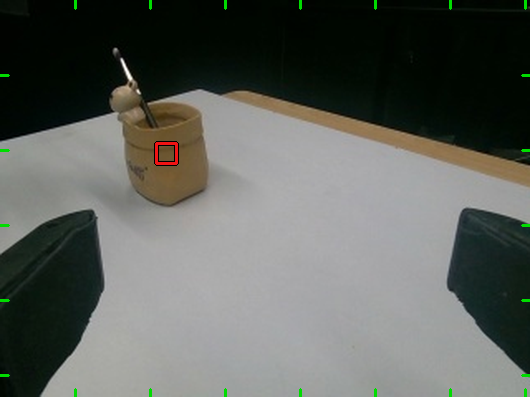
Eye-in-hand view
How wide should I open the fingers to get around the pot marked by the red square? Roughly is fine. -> 72 millimetres
